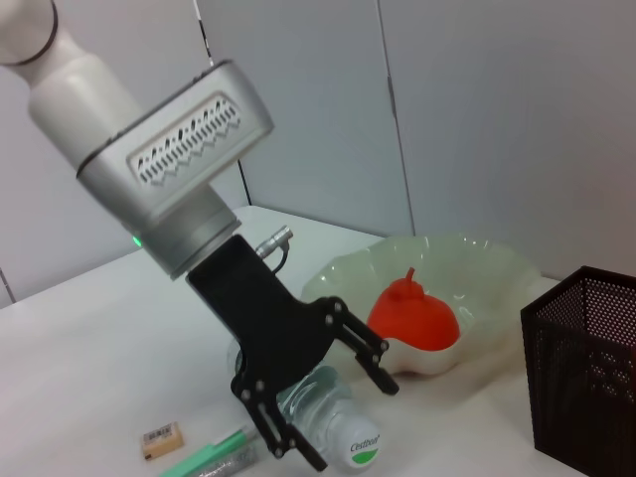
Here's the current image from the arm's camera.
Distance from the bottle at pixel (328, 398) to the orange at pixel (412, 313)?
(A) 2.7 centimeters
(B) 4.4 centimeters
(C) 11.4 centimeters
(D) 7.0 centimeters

C

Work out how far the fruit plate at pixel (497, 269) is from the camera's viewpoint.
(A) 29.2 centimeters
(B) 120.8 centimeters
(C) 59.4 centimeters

C

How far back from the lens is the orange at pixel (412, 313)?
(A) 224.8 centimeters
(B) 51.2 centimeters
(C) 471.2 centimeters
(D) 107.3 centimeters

B

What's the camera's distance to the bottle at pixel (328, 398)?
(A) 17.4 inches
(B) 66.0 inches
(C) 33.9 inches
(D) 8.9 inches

A

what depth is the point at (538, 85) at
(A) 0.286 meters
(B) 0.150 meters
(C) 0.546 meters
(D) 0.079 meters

C

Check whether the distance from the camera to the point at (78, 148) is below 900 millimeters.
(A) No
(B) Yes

B

